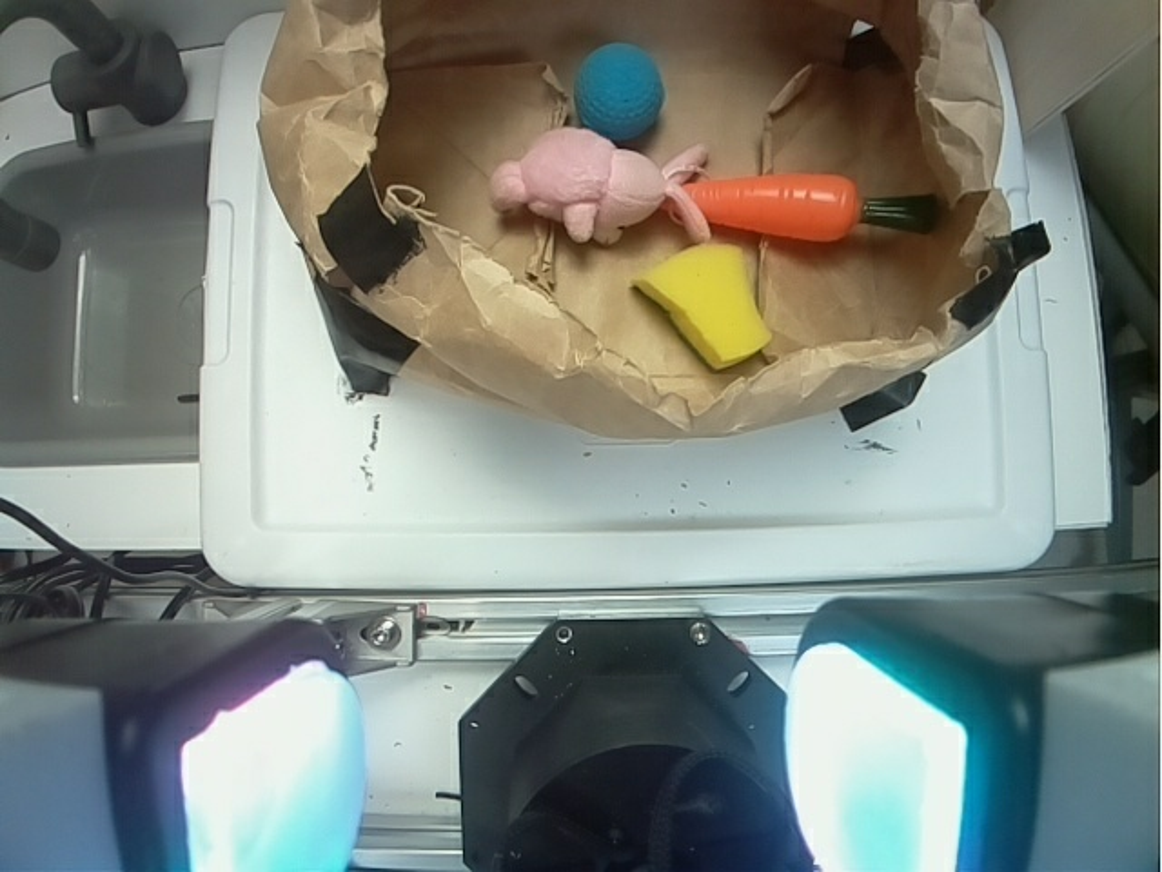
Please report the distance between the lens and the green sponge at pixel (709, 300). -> 26.3 cm
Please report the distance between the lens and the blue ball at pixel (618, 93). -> 26.1 cm
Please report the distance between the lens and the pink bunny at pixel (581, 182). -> 25.4 cm
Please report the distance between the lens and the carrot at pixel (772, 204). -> 26.3 cm
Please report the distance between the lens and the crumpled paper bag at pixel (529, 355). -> 16.5 cm
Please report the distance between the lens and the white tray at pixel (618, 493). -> 28.2 cm
